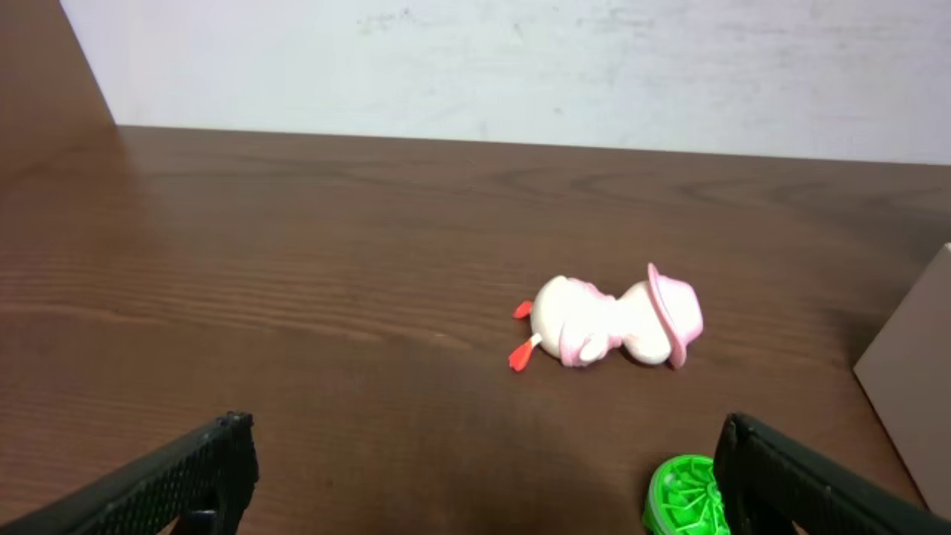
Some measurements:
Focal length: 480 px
[request] For a straight-on approach to the green round toy at (x=685, y=503), what lateral and vertical repositioning does the gripper need first? Reply in plain English.
[reply] 9.5cm right and 12.1cm down to line up with the green round toy at (x=685, y=503).
[request] Is the pink duck toy at (x=586, y=321) sitting left or right of the fingertips? Tell me briefly.
[reply] The pink duck toy at (x=586, y=321)? right.
[request] What's the remaining forward stroke to the green round toy at (x=685, y=503)? Tell me briefly.
[reply] 7.9cm forward.
